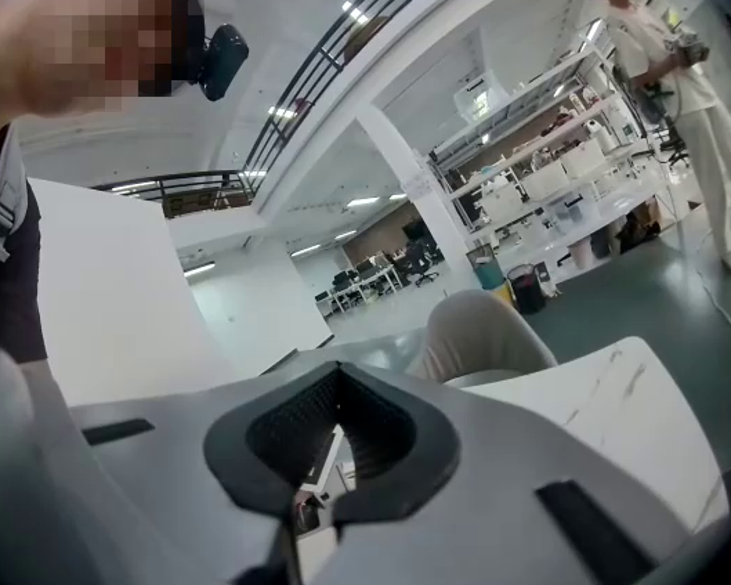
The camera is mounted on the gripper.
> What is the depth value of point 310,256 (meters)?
It's 5.830 meters away.
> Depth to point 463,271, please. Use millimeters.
Depth: 1828 millimeters.
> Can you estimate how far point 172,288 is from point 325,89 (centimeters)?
roughly 268.1 centimeters
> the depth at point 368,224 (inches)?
Looks like 240.1 inches.
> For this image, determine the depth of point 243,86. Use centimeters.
Approximately 230.1 centimeters.
